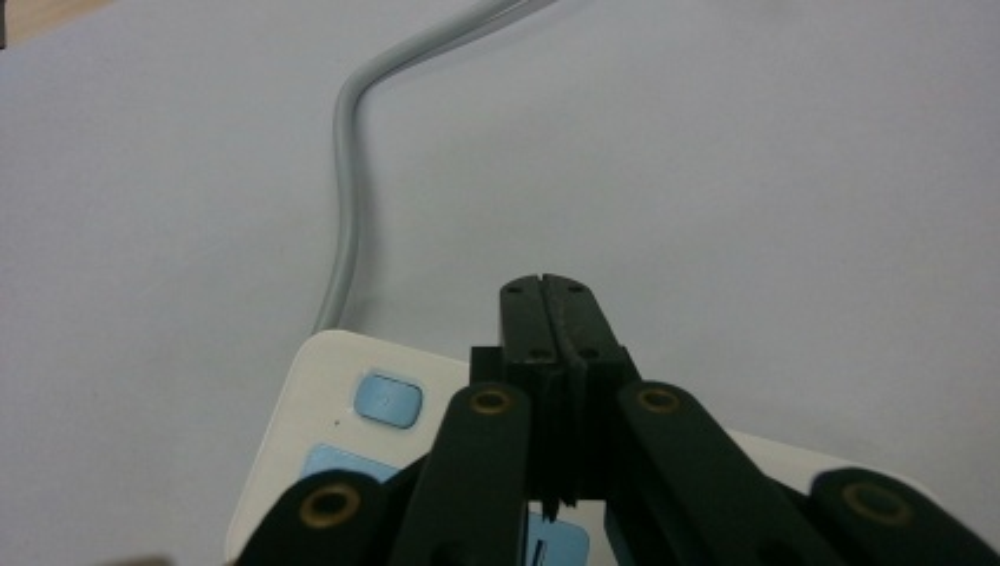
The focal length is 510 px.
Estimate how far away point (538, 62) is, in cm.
20.4
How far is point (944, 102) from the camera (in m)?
0.175
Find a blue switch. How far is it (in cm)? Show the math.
Position in the image: (387, 397)
Endpoints: (357, 390), (417, 410)
Size in pixels = √((417 - 357)² + (410 - 390)²) = 63 px
Physical size ≈ 1.8 cm
Depth = focal length × physical size / size in pixels = 510 × 1.8 / 63 = 14.6 cm
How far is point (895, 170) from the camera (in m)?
0.169
